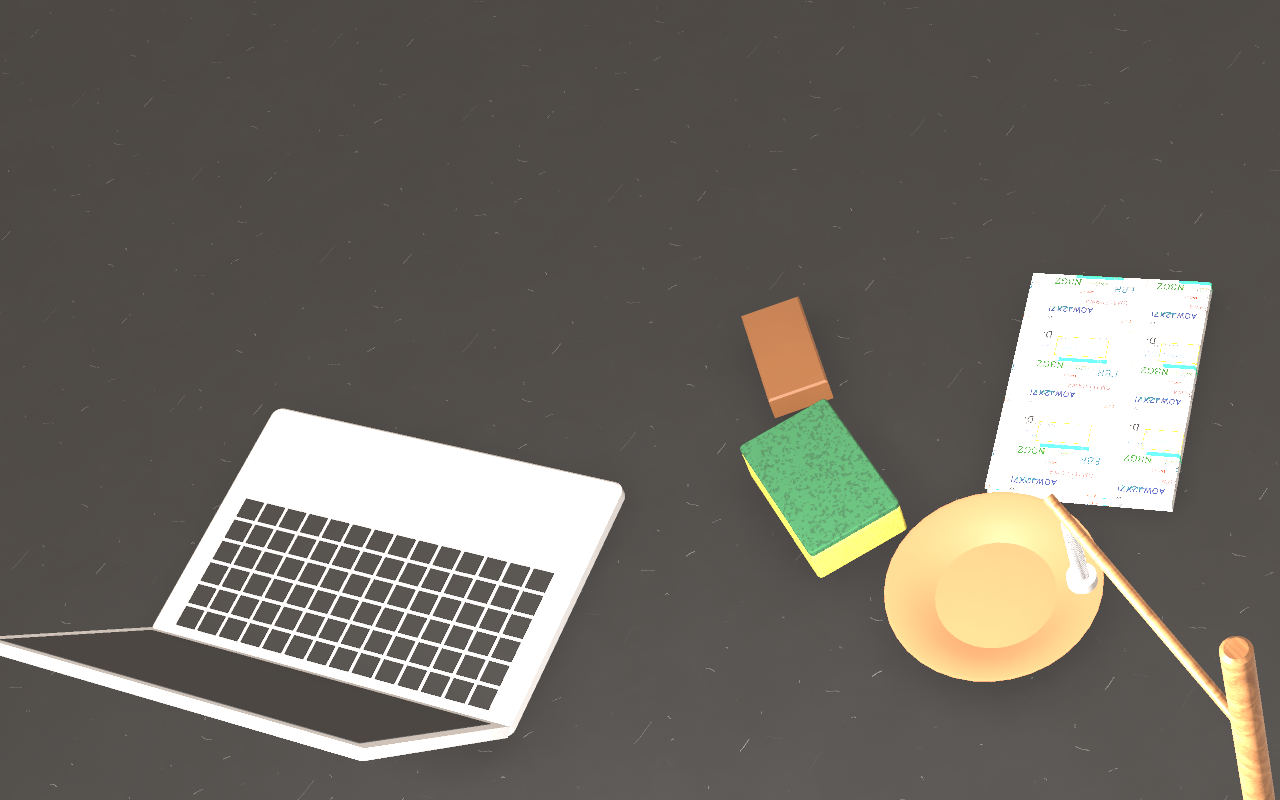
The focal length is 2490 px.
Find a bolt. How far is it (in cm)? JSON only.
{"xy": [1079, 570], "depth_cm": 122.6}
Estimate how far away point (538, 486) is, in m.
1.784
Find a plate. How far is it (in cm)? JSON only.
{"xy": [987, 589], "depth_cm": 164.6}
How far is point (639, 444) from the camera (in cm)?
179.6
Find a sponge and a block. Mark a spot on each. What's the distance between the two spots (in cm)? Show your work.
Sponge: pixel (823, 488), depth: about 168.9 cm
Block: pixel (786, 357), depth: about 177.7 cm
Difference in the image plane: about 9.3 cm
Depth difference = 177.7 - 168.9 = 8.8 cm
Straight-line distance = sqrt(difference in the image plane^2 + depth difference^2) = sqrt(9.3^2 + 8.8^2) = 12.8 cm
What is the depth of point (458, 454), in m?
1.820
